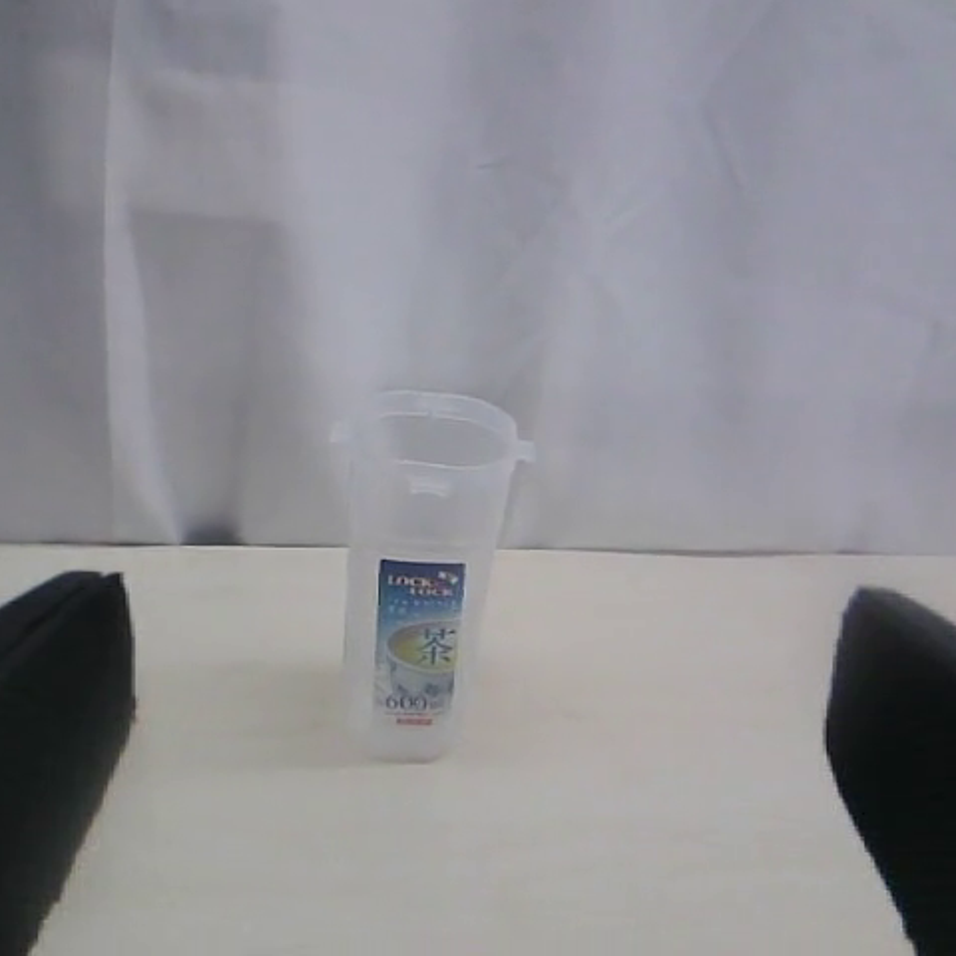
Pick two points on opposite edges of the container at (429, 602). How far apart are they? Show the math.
Real size ≈ 18.0 cm
Edges: (434, 393), (434, 757)
Apparent size = 757 − 393 = 364 px
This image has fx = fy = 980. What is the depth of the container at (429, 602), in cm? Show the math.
Distance from the camera = focal length × real size / apparent size = 980 × 18.0 / 364 = 48.5 cm
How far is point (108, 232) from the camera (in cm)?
52.3
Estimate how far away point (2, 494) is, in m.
0.586
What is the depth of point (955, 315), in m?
0.654
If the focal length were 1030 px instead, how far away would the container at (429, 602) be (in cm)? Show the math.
Distance from the camera = focal length × real size / apparent size = 1030 × 18.0 / 364 = 50.9 cm
